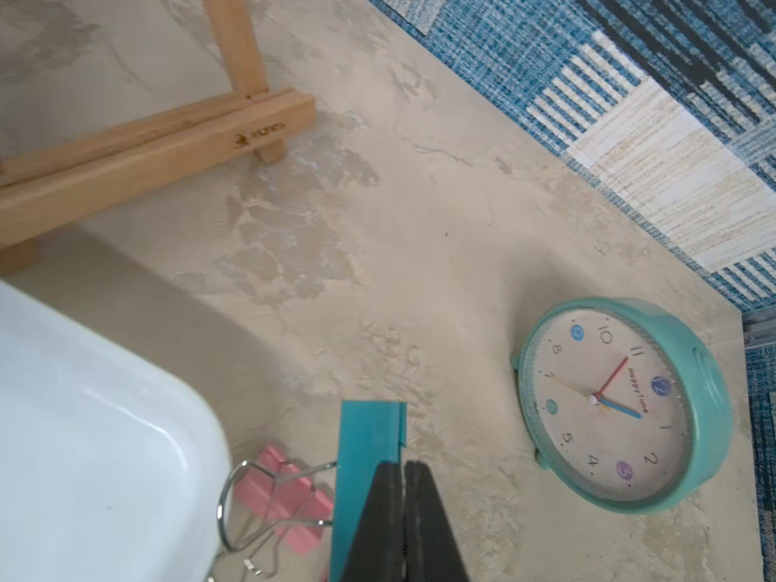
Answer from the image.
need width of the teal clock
0.128 meters
